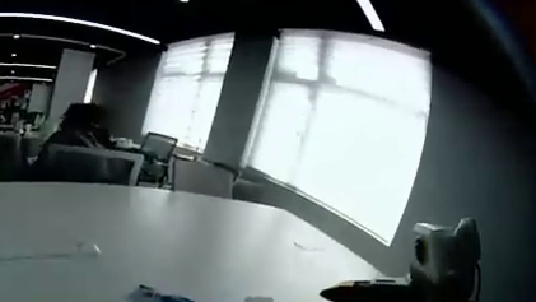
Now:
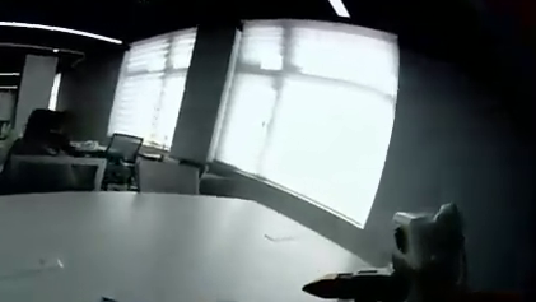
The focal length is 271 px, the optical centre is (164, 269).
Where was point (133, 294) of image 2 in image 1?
[168, 285]
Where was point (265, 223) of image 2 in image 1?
[295, 232]
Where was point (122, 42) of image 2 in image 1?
[160, 43]
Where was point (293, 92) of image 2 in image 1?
[327, 103]
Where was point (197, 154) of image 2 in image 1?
[231, 159]
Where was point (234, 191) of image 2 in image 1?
[266, 198]
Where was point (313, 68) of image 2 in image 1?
[348, 80]
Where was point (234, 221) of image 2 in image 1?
[265, 226]
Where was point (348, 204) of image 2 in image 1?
[375, 220]
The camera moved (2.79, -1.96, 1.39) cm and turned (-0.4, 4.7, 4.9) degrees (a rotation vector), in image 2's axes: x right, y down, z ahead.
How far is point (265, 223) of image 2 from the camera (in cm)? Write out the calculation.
Same point in image 1: (295, 232)
Lens distortion: too large to triangulate
Estimated depth ≈ 109.7 cm
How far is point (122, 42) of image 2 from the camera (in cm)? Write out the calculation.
Same point in image 1: (160, 43)
Lens distortion: too large to triangulate
Estimated depth ≈ 367.2 cm
